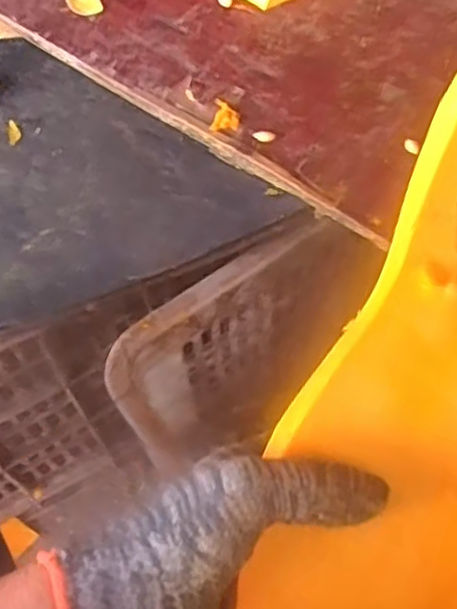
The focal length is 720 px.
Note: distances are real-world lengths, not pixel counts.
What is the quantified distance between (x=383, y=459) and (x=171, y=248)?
21.7cm

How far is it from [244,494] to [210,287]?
22.3cm

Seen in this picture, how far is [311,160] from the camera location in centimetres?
43.2

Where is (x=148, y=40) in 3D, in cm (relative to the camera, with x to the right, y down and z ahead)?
(-5.5, -18.2, 49.9)

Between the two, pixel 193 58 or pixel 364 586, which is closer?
pixel 364 586

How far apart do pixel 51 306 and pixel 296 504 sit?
23.6 cm

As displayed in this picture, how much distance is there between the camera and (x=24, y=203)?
1.653 ft

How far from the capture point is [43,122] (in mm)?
544

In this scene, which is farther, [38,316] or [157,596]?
[38,316]

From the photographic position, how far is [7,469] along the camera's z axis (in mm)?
612

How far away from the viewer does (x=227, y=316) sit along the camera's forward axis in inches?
20.04

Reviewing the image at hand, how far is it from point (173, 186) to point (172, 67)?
0.08m

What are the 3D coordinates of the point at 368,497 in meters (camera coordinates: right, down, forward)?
(0.055, 0.076, 0.282)

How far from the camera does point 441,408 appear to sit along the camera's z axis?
30.0 cm

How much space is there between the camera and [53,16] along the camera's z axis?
0.52m

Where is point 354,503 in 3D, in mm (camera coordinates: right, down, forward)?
(49, 78, 281)

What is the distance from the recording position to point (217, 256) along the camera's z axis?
18.56 inches

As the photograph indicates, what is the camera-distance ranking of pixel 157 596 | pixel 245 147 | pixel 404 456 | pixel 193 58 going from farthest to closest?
pixel 193 58 > pixel 245 147 > pixel 404 456 > pixel 157 596

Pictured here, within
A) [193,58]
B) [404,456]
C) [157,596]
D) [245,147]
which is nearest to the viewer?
[157,596]

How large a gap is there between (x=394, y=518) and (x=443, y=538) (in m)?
0.02

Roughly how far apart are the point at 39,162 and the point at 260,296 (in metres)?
0.19

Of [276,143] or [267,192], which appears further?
[267,192]

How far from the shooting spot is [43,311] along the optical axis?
450mm
